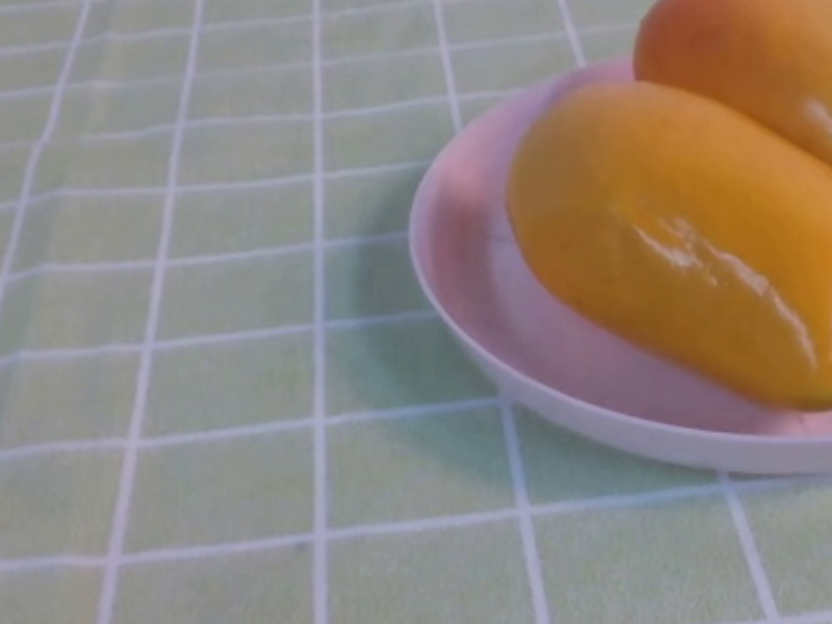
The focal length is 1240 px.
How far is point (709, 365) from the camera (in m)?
0.288
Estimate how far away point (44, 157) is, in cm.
44.3
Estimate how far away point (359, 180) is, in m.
0.412
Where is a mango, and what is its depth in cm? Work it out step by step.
Pixel: (715, 239)
Opposite edges: (657, 352), (767, 131)
Size in the image = √((767 - 657)² + (352 - 131)²) = 247 px
Actual size ≈ 6.1 cm
Distance = focal length · actual size / size in the image = 1240 · 6.1 / 247 = 30.6 cm
